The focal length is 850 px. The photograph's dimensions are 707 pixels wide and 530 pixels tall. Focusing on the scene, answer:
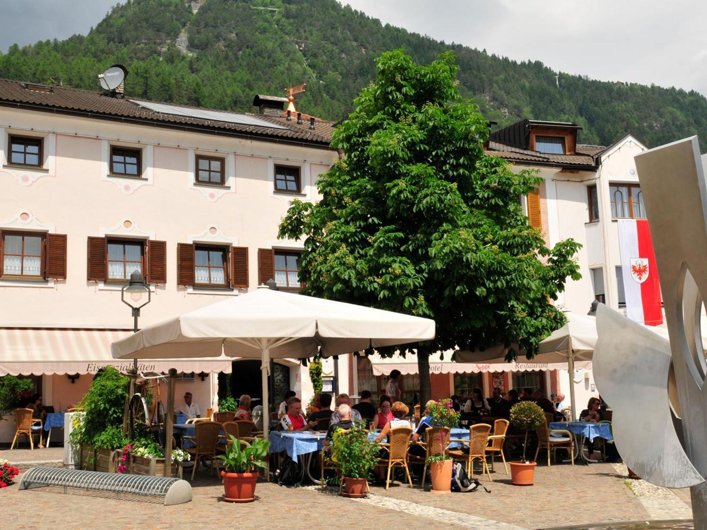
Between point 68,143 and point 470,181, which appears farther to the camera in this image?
point 68,143

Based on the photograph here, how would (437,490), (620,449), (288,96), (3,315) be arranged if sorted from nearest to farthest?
(620,449) < (437,490) < (3,315) < (288,96)

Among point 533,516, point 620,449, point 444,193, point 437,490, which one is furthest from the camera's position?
point 444,193

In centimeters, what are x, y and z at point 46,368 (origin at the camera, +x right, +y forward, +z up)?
(-662, 1854, -222)

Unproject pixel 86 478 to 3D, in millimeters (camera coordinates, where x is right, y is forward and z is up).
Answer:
(-3271, 10525, -2614)

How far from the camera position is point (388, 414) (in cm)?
1213

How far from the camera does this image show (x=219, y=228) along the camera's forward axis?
22.6 m

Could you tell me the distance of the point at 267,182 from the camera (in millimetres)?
23518

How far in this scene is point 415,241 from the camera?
1461 cm

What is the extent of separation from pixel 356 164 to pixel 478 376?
1331cm

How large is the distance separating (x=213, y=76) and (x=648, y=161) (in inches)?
2842

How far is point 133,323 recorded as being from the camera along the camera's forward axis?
21.2 metres

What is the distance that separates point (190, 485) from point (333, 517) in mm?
3006

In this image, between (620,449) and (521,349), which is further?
(521,349)

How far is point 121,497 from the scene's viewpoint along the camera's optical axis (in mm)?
9983

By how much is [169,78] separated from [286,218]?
145 ft

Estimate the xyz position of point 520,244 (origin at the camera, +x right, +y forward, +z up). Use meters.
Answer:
(2.91, 14.81, 0.36)

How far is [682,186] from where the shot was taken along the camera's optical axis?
22.6 feet

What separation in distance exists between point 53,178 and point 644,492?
1552cm

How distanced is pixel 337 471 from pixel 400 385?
15.3 m

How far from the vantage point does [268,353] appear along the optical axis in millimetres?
12220

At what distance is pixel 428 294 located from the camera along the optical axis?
1447 centimetres

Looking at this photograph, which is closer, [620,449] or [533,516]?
[620,449]
